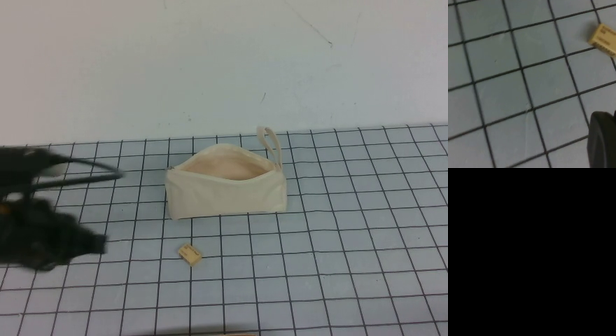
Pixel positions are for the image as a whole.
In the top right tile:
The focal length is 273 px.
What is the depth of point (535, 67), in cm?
29.8
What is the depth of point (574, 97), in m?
0.296
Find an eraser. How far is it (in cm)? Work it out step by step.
Position in the image: (607, 39)
Opposite edges: (602, 50), (614, 30)
Span in pixels = √((614 - 602)² + (50 - 30)²) = 23 px
Actual span ≈ 2.7 cm
Depth = focal length · actual span / span in pixels = 273 · 2.7 / 23 = 32.0 cm
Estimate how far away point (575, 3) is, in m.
0.327
